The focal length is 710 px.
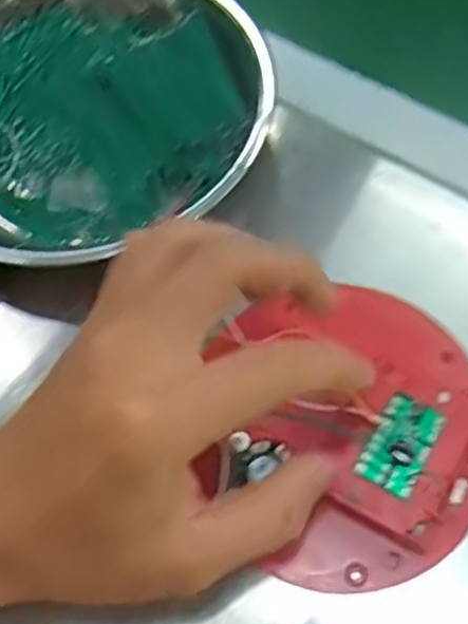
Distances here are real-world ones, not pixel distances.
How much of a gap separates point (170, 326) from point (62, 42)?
23.3cm

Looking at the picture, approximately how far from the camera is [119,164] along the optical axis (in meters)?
0.352

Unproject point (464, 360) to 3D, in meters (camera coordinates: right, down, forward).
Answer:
(0.097, 0.020, 0.304)

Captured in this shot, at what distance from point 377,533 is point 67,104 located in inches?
9.97

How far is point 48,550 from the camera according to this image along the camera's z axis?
231 mm

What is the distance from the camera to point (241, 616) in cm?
55.7

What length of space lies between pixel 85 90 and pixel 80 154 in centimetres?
3.6

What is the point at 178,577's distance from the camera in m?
0.230

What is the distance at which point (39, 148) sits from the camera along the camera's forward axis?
1.178ft

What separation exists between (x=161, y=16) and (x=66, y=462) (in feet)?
0.882

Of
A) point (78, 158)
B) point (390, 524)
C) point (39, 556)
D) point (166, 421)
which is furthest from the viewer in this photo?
point (78, 158)

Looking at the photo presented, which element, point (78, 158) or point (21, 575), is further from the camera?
point (78, 158)

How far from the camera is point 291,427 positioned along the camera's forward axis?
0.286 metres

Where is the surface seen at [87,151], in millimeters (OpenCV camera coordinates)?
(-75, -82, 358)

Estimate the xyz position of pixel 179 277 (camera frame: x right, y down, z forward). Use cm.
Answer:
(-1.8, -1.1, 22.9)

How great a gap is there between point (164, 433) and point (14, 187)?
0.656 ft

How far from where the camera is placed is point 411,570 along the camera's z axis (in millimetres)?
276

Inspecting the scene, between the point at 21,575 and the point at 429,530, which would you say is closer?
the point at 21,575

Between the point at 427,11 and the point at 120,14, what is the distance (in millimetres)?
279

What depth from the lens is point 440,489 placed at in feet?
0.878

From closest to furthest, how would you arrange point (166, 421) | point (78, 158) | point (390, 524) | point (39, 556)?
1. point (166, 421)
2. point (39, 556)
3. point (390, 524)
4. point (78, 158)

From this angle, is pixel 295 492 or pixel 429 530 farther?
pixel 429 530

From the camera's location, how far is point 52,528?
0.745ft
